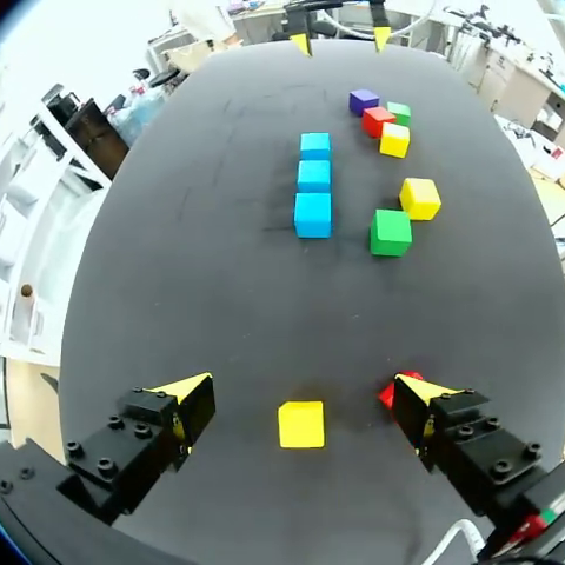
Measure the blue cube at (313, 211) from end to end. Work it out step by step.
True size ≈ 4.0 cm
Edges: (313, 193), (313, 238)
Apparent size = 238 − 193 = 45 px
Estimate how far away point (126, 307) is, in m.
0.22
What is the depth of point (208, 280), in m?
0.22
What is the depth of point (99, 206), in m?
1.11
